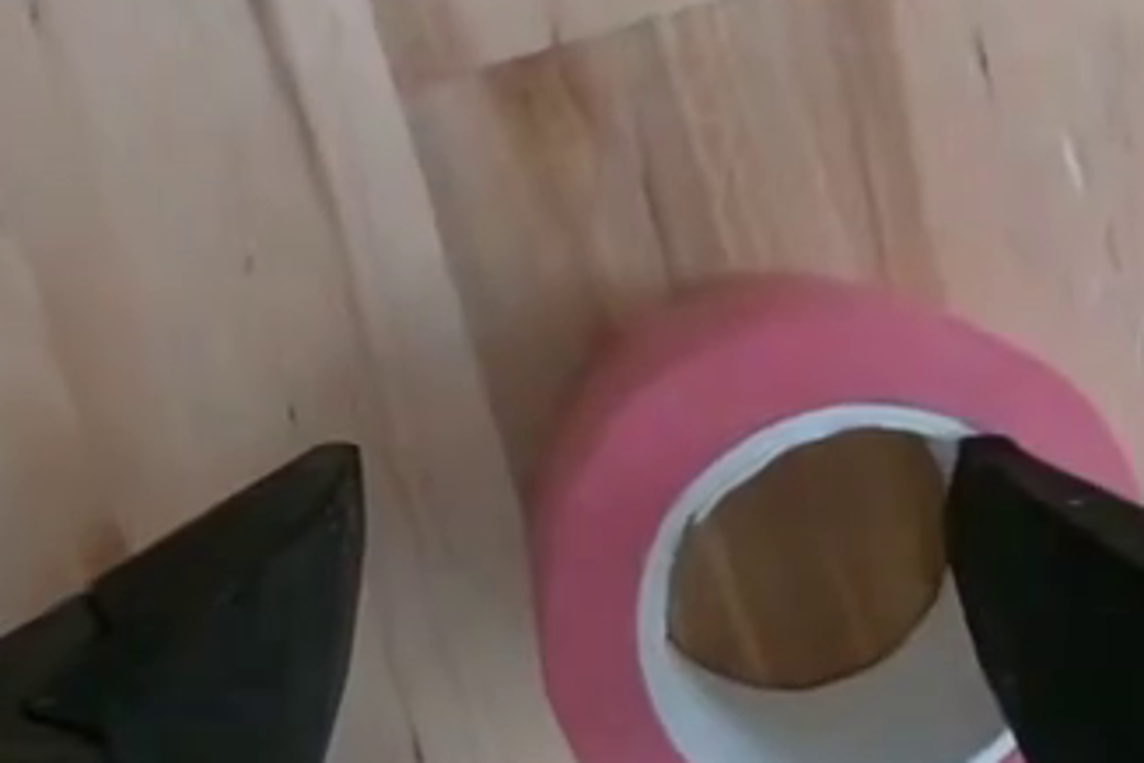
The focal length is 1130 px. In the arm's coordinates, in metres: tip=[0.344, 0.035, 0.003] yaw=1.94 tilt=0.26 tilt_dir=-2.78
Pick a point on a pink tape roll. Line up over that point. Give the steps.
Pink tape roll: at (827, 586)
Where the gripper would land: (675, 483)
Gap right in the image ≈ 0.021 m
Gap up in the image ≈ -0.018 m
Image right, in the arm's axes = (cos(yaw), sin(yaw)) = (cos(1.94), sin(1.94)) = (-0.361, 0.933)
Image up, in the arm's axes = (-sin(yaw), cos(yaw)) = (-0.933, -0.361)
Move = gap right × image right + gap up × image up = 0.021 × (-0.361, 0.933) + (-0.018) × (-0.933, -0.361) = (0.009, 0.026) m
Target = tip + move = (0.344, 0.035) + (0.009, 0.026) = (0.353, 0.061) m
Distance to move = √(0.009² + 0.026²) = 0.028 m
Lined up before moving (within 0.02 m)? 0.028 ≥ 0.02, so no
